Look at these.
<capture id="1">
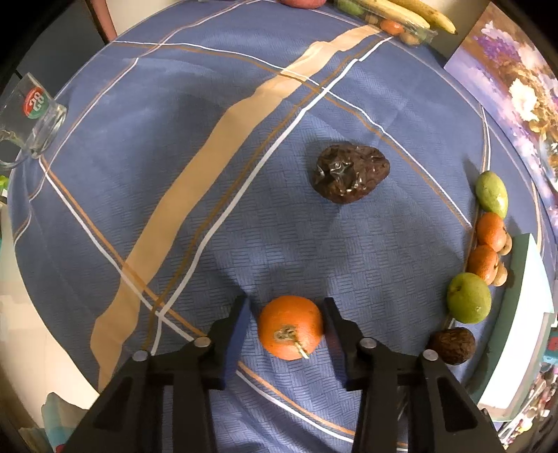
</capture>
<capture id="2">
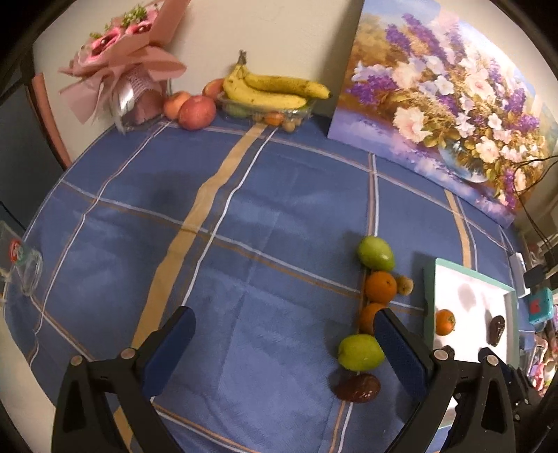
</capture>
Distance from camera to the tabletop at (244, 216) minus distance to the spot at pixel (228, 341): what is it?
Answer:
2.8 in
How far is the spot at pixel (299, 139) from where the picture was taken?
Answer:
14.3 in
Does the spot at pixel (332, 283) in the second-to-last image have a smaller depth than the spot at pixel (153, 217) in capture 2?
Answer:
yes
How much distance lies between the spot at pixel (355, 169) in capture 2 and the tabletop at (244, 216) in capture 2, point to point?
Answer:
8.3 in
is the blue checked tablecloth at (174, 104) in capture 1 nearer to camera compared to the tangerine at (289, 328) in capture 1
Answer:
no
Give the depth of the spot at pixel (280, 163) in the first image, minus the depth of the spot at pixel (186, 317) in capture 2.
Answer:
1.6 in
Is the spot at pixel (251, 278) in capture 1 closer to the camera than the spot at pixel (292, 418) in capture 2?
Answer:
yes
